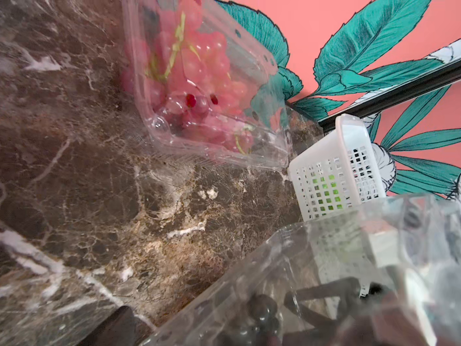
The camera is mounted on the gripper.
Which way is the white basket at (x=334, y=171) from the gripper, left or right?
right

Where along the depth axis is the white basket at (x=334, y=171), counting from the camera (cm)?
31.6 cm

